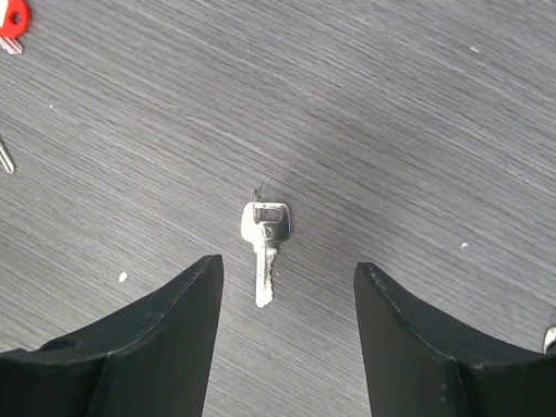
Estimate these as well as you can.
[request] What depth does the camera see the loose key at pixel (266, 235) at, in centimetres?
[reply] 21 centimetres
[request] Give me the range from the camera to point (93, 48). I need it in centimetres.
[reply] 22 centimetres
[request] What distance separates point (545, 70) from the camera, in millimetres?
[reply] 188 millimetres
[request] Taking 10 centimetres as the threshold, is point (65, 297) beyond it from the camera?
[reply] Yep
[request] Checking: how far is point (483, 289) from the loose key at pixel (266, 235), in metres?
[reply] 0.11 metres
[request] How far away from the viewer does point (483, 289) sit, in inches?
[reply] 8 inches
